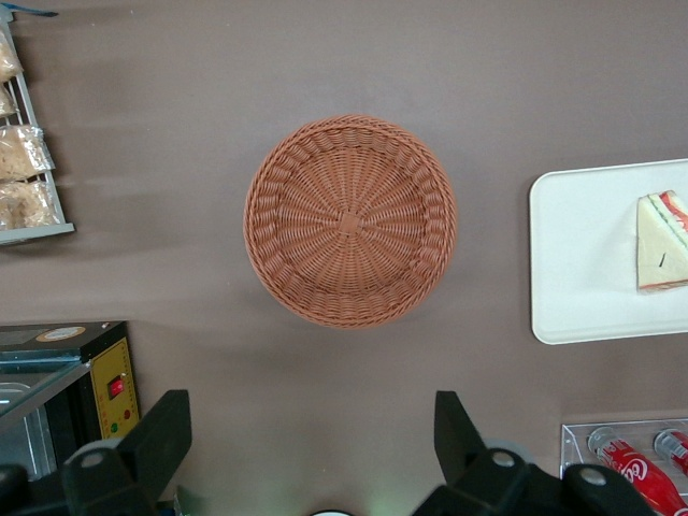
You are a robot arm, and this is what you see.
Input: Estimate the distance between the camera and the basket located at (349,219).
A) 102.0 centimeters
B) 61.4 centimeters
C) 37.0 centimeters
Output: B)
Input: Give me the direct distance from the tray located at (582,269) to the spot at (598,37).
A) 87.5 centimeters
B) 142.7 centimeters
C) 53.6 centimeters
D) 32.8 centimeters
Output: D)
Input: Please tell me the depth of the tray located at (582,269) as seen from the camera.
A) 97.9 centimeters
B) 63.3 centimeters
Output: B)
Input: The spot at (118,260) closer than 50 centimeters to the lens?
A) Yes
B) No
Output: B)
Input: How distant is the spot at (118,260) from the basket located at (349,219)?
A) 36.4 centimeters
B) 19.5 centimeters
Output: A)
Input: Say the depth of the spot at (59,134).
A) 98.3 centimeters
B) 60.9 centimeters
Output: B)
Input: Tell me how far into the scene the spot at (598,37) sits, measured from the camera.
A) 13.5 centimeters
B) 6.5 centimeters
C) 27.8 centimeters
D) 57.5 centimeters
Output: D)
